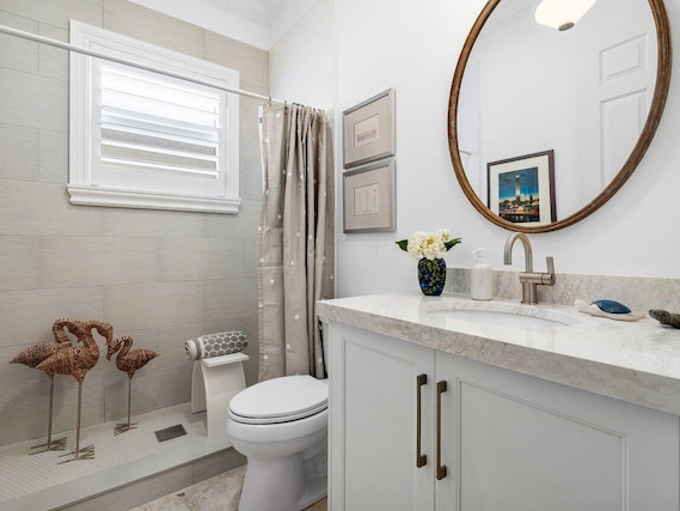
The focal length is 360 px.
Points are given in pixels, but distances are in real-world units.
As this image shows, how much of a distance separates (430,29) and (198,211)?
1.71 metres

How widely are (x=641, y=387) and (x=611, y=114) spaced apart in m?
0.86

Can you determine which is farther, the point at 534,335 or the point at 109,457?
the point at 109,457

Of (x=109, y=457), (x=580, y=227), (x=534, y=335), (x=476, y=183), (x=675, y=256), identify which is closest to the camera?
(x=534, y=335)

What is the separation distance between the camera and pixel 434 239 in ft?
4.57

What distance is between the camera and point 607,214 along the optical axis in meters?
1.07

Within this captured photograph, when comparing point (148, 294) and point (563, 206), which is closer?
point (563, 206)

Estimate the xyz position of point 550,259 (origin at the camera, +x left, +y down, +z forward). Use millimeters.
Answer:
(-652, 11, 1133)

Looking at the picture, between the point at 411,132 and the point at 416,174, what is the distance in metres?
0.20

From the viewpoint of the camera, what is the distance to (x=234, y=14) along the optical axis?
100 inches

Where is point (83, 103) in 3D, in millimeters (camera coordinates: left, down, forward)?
(1444, -852, 2024)

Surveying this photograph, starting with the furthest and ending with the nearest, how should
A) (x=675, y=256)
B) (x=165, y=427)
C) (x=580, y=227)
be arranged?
1. (x=165, y=427)
2. (x=580, y=227)
3. (x=675, y=256)

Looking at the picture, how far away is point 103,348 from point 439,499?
203cm

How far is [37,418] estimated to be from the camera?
193 centimetres

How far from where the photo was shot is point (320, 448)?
1.80 m

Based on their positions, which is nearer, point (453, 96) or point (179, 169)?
point (453, 96)

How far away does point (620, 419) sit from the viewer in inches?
22.9

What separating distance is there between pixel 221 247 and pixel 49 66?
134cm

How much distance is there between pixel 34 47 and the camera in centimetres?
192

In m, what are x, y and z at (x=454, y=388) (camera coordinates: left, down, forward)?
(-0.26, 0.30, 0.82)

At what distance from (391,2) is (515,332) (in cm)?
168

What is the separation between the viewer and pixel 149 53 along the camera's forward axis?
224cm

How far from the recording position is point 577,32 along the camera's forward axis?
112 cm
